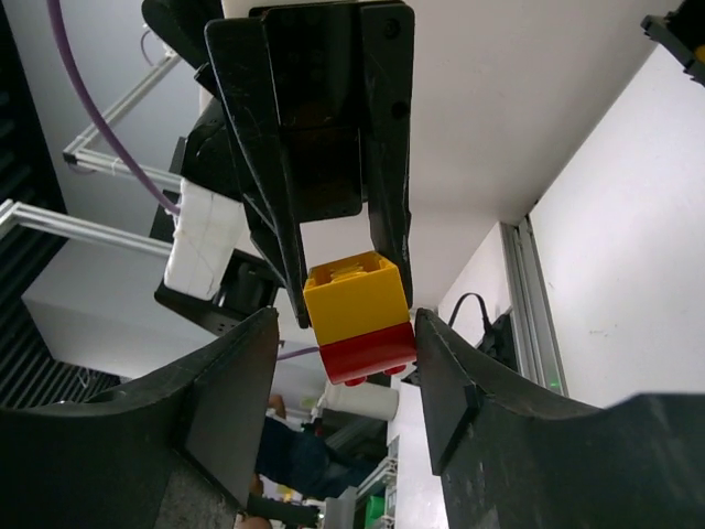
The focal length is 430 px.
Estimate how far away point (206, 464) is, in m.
0.08
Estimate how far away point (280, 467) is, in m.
2.20
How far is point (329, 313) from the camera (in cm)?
13.9
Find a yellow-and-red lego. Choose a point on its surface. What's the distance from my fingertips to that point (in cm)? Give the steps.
Where the fingertips would meet: at (344, 317), depth: about 14.9 cm
Yellow-and-red lego: at (358, 314), depth: about 14.0 cm
Forward = object depth - fingertip depth = 14.0 - 14.9 = -0.9 cm
Right of the fingertips: about 0.5 cm
Down from the fingertips: about -0.2 cm
Total distance = sqrt(forward^2 + right^2 + down^2) = sqrt((-0.9)^2 + 0.5^2 + (-0.2)^2) = 1.0 cm
